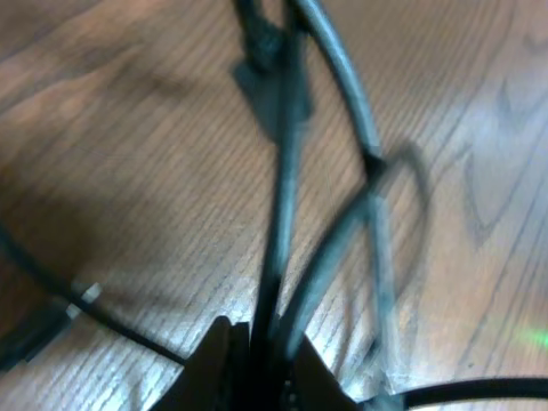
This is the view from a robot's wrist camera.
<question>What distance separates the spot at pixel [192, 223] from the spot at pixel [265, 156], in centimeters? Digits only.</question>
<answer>4.7</answer>
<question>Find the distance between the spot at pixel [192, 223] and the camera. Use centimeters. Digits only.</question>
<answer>15.4</answer>
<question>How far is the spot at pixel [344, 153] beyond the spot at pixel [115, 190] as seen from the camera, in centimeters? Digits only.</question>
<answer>5.8</answer>
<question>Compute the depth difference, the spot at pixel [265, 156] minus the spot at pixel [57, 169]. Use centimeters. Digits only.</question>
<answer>4.3</answer>
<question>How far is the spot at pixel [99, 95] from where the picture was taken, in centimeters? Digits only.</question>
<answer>14.2</answer>
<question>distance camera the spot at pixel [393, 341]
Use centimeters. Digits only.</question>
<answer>19.9</answer>
